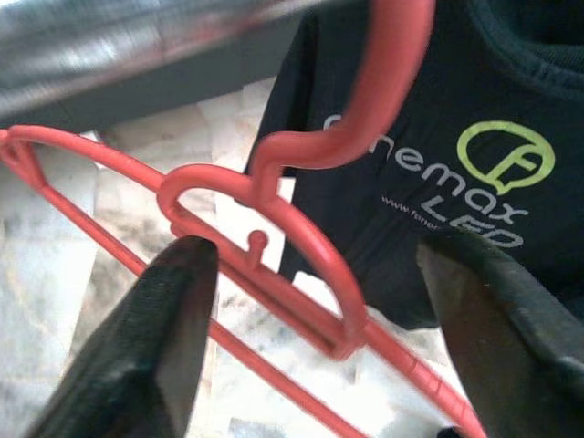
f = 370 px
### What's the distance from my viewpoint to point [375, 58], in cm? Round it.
Seen from the camera, point [375, 58] lies at a depth of 7 centimetres.

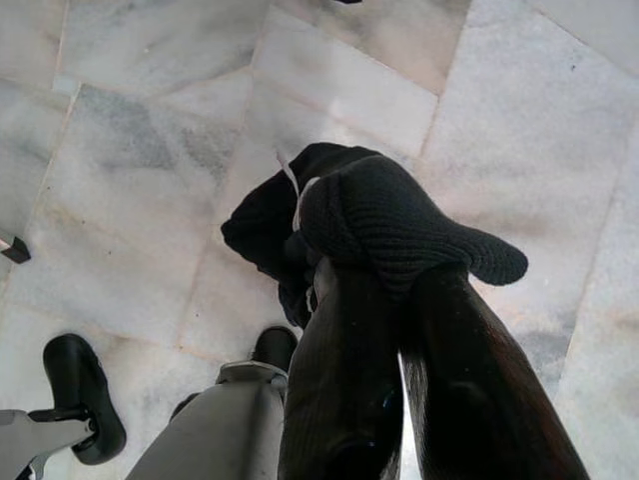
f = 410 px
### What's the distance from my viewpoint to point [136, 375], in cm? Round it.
Seen from the camera, point [136, 375] lies at a depth of 63 centimetres.

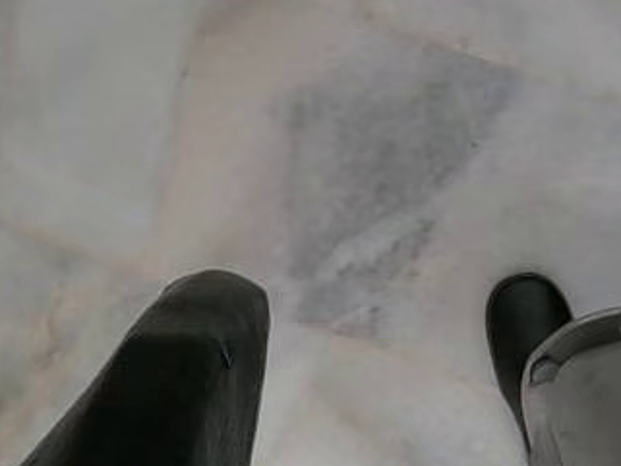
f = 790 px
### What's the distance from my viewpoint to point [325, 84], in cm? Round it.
Seen from the camera, point [325, 84] lies at a depth of 62 centimetres.

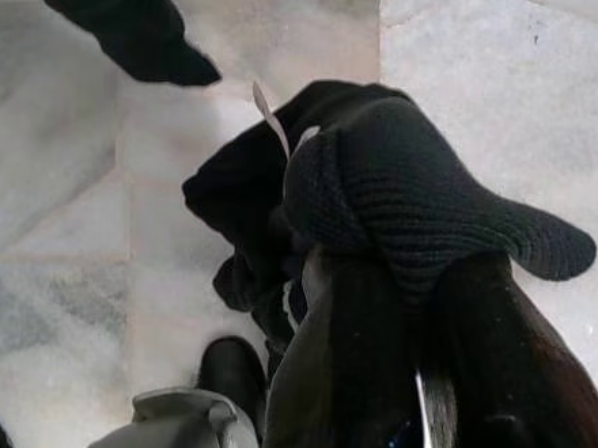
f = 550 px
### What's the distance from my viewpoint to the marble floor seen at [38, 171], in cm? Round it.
Seen from the camera, the marble floor seen at [38, 171] lies at a depth of 65 centimetres.

